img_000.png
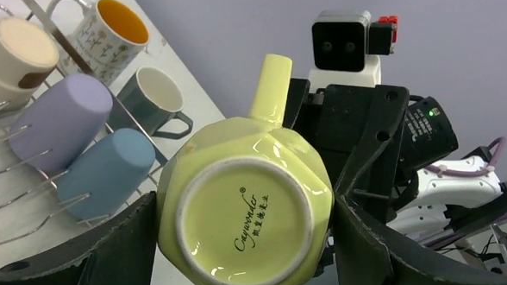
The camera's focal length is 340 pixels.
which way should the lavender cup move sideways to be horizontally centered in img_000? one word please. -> Right
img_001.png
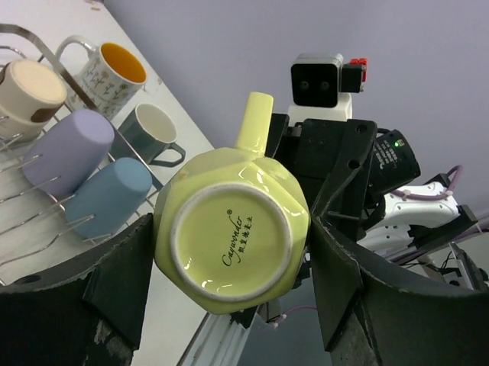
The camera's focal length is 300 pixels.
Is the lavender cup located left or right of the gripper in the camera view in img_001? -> Left
